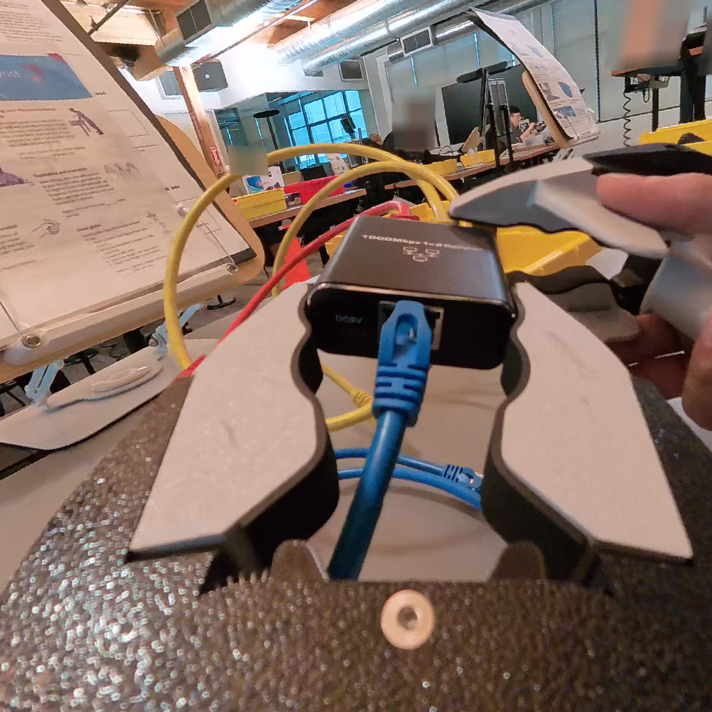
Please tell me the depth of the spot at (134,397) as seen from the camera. Roughly 49.0 centimeters from the viewpoint.
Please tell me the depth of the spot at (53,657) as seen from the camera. Roughly 5.7 centimeters from the viewpoint.
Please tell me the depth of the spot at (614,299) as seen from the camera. Roughly 18.1 centimeters from the viewpoint.
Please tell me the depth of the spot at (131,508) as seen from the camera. Roughly 7.2 centimeters from the viewpoint.
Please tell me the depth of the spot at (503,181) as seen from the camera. Roughly 14.9 centimeters from the viewpoint.
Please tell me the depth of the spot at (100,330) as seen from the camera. Roughly 40.6 centimeters from the viewpoint.
